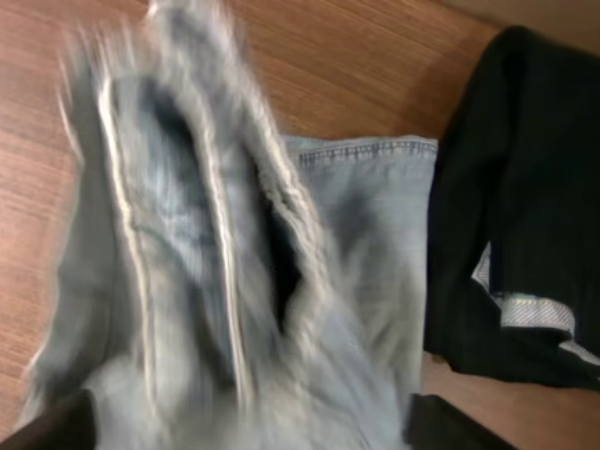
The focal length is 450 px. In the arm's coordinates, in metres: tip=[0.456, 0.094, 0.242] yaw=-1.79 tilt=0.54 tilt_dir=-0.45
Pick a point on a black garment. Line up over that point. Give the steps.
Black garment: pixel (575, 238)
Spot straight below the gripper: (219, 325)
Offset right in the image ≈ 0.250 m
Offset up in the image ≈ 0.065 m
Image right, in the arm's axes = (cos(yaw), sin(yaw)) = (cos(-1.79), sin(-1.79)) = (-0.217, -0.976)
Image up, in the arm's axes = (-sin(yaw), cos(yaw)) = (0.976, -0.217)
Move = offset right * image right + offset up * image up = 0.250 * (-0.217, -0.976) + 0.065 * (0.976, -0.217) = (0.009, -0.258) m
Target = tip + move = (0.456, 0.094) + (0.009, -0.258) = (0.465, -0.164) m
Distance to move = sqrt(0.009^2 + (-0.258)^2) = 0.258 m
Lined up already (within 0.02 m)? 0.258 >= 0.02, so no
